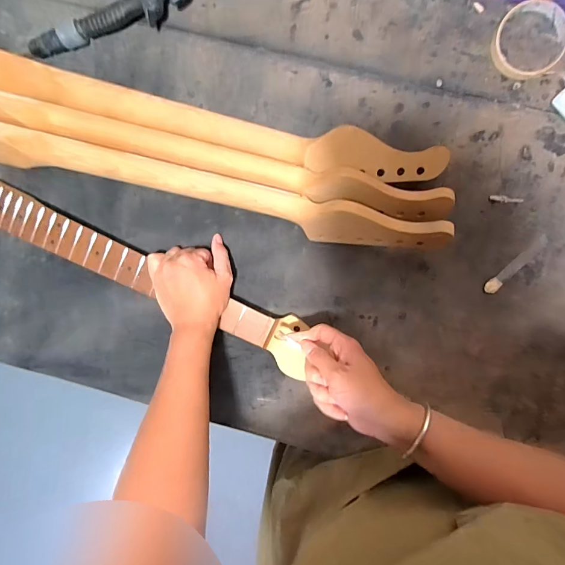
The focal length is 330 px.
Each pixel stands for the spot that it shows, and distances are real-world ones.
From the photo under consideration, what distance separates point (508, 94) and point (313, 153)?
261 mm

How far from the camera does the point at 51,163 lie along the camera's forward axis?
0.45 metres

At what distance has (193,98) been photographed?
17.86 inches

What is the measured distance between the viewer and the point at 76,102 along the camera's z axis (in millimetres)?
440

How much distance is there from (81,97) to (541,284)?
648 millimetres

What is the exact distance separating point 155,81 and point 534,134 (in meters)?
0.50

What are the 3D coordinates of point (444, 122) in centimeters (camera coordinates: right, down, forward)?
(21.0, -20.6, 42.5)

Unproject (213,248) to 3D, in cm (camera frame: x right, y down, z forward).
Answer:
(-9.2, -4.6, 45.8)

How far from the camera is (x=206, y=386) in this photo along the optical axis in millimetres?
385

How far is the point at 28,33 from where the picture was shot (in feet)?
1.55

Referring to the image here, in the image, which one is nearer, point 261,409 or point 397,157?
point 397,157

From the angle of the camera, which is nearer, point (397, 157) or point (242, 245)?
point (397, 157)

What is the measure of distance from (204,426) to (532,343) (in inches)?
17.40

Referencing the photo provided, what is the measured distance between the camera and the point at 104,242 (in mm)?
468

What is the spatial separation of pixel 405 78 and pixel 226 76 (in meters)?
0.23

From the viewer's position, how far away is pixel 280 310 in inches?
18.67

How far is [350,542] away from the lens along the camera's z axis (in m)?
0.31

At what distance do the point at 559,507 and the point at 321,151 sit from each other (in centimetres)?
42.1

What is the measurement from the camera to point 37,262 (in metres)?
0.51

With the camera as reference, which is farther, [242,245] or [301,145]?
[242,245]

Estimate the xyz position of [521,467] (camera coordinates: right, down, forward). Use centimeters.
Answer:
(21.3, 16.4, 28.7)
